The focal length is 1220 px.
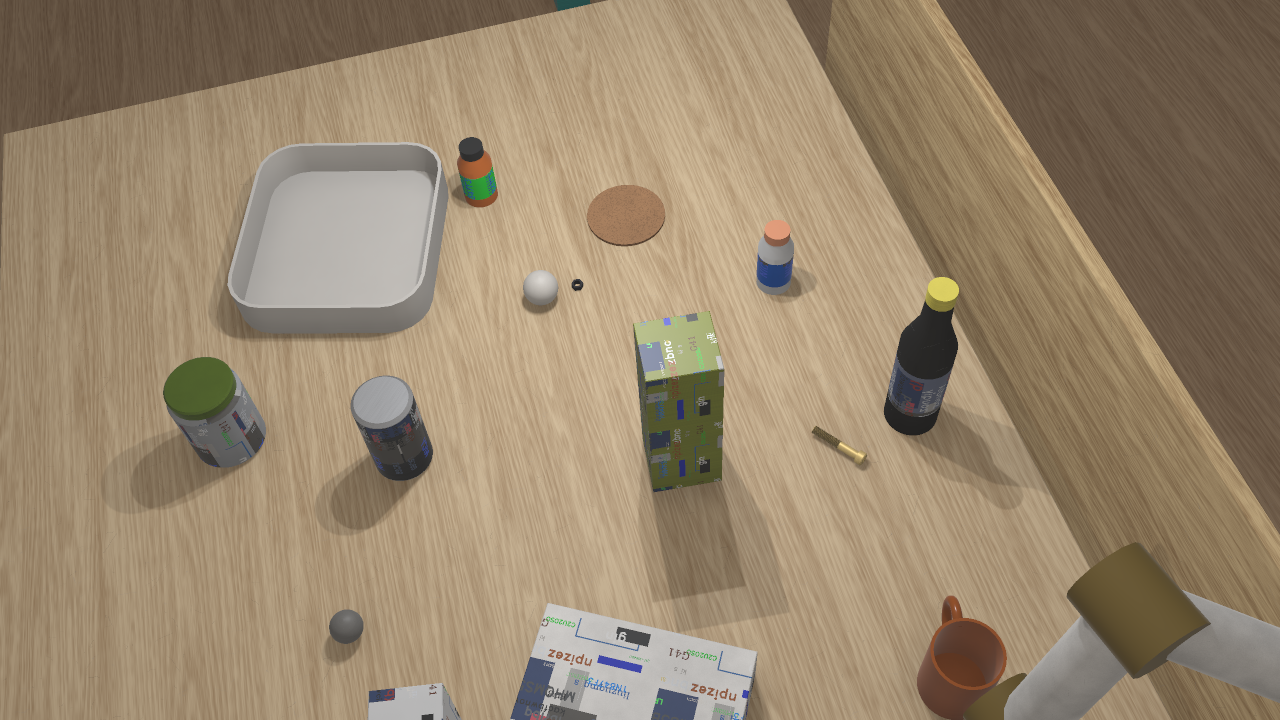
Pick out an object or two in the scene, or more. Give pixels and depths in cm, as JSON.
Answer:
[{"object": "bin", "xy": [341, 238], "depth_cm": 156.2}, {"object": "jar", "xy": [214, 412], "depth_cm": 129.7}]

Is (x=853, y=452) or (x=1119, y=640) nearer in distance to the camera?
(x=1119, y=640)

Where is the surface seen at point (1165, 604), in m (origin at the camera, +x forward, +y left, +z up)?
(0.867, -0.374, -0.174)

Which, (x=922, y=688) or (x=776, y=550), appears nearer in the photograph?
(x=922, y=688)

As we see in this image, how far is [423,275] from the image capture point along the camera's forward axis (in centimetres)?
146.0

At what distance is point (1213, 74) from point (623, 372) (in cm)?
201.1

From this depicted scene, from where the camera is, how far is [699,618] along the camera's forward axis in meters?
1.26

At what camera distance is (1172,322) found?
94.80 inches

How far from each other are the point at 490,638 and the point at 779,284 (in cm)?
54.1

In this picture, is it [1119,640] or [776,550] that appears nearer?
[1119,640]

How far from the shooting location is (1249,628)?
884mm

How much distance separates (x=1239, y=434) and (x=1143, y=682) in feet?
4.07

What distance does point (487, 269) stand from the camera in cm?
152.7

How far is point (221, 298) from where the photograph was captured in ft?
4.99

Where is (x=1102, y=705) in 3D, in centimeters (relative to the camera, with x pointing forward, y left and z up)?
(118.9, -45.1, -33.7)

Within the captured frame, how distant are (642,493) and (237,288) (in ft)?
1.86

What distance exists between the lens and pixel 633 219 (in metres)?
1.56

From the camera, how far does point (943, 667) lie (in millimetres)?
1213
